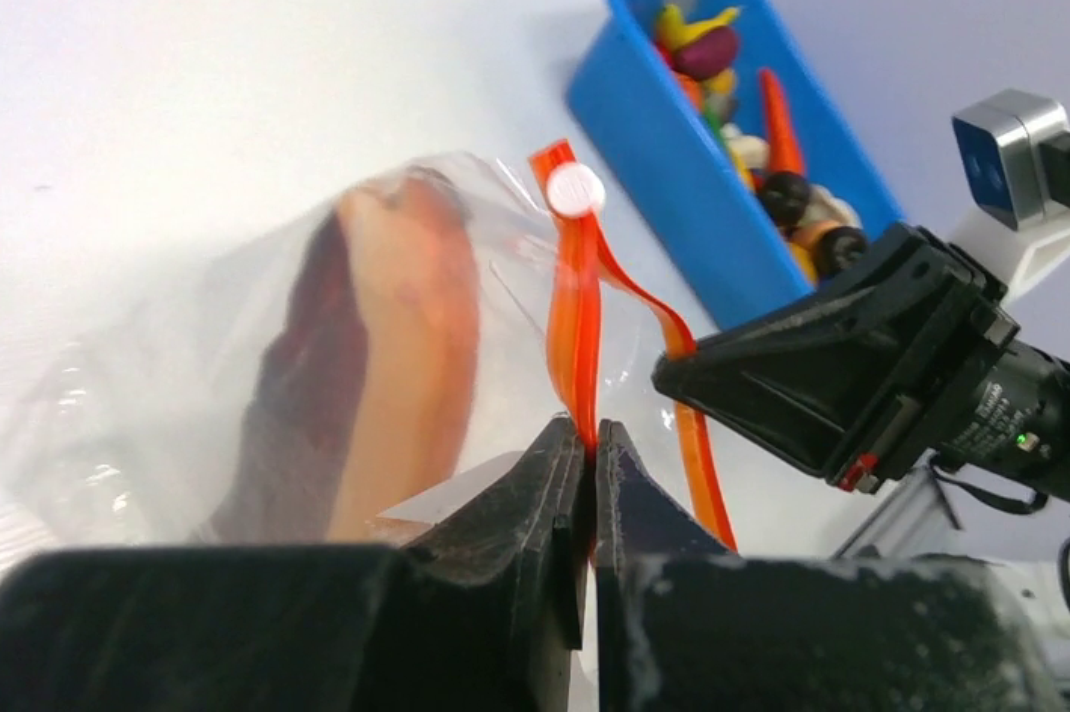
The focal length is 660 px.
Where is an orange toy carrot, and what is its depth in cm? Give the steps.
Pixel: (780, 131)
Edges: (777, 79), (786, 170)
Size in the image = sqrt((786 - 777)**2 + (170 - 79)**2) = 91 px
Real size ~ 11.1 cm
Depth = focal length * real size / size in the image = 660 * 11.1 / 91 = 80.5 cm
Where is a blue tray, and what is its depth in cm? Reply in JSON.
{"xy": [630, 104], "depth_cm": 61.3}
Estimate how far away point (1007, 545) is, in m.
0.827
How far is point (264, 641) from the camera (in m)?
0.031
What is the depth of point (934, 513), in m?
0.840
